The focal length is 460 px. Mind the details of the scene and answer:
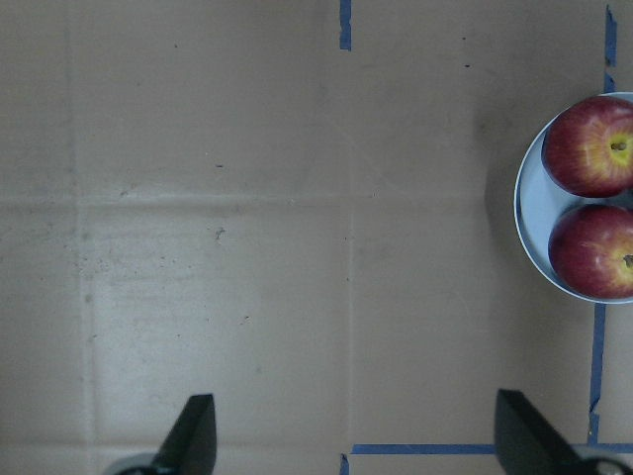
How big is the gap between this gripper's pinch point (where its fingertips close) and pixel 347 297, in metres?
0.263

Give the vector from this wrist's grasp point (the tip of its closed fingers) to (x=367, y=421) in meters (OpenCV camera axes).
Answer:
(0.031, 0.116, 0.272)

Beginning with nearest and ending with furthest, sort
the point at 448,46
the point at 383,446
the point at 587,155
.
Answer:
the point at 587,155 → the point at 448,46 → the point at 383,446

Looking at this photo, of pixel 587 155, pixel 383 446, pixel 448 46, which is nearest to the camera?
pixel 587 155

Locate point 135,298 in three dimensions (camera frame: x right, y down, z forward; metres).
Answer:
(-0.173, 0.059, 0.424)

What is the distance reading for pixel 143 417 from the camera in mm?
433

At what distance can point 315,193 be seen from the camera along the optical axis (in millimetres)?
415

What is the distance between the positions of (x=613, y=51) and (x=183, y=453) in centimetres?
46.4

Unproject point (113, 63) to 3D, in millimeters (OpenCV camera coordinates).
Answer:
(-187, -152, 406)

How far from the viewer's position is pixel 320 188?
0.415 m

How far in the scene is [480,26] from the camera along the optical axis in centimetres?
40.2

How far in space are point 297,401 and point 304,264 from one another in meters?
0.130

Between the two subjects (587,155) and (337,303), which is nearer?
(587,155)

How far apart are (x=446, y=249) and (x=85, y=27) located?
0.380 meters

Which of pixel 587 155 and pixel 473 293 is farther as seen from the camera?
pixel 473 293

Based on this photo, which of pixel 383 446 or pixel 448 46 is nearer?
pixel 448 46

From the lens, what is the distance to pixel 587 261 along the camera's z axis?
1.164 feet

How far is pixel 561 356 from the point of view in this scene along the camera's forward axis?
1.394ft

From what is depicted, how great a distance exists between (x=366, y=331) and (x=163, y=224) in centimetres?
21.1

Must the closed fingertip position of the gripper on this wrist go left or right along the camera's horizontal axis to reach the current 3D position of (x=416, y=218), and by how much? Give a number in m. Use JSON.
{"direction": "right", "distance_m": 0.075}

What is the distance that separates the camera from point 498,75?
0.405m

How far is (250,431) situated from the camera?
0.434 m

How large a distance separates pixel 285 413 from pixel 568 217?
30.7 centimetres

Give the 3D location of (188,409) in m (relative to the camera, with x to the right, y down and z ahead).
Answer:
(-0.039, 0.051, 0.133)

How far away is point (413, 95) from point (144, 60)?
0.792 ft

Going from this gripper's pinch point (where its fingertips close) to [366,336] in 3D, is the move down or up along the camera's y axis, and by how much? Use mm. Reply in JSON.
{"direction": "down", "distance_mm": 35}

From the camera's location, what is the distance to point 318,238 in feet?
1.373
